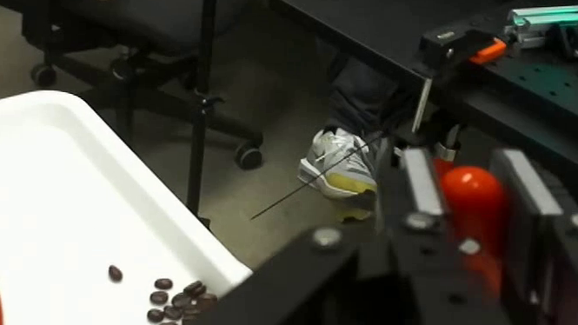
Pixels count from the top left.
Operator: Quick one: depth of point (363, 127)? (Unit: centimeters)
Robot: Estimated at 124.5 cm.
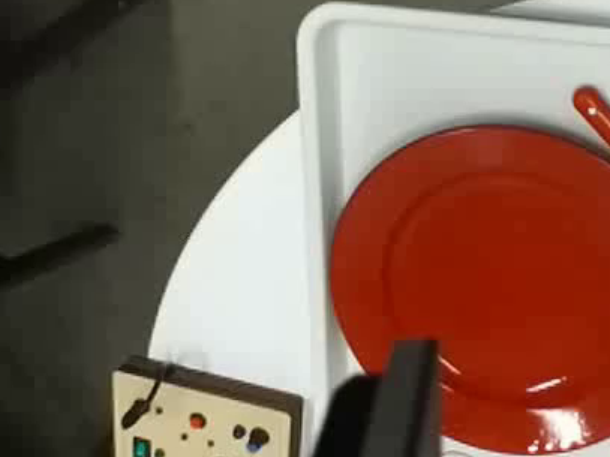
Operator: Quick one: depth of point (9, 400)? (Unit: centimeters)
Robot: Estimated at 218.7 cm.
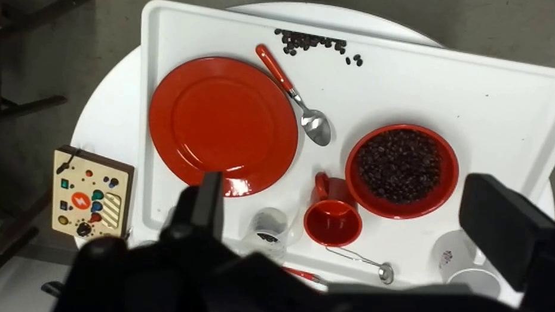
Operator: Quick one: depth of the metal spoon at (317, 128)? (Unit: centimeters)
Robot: Estimated at 70.9 cm.
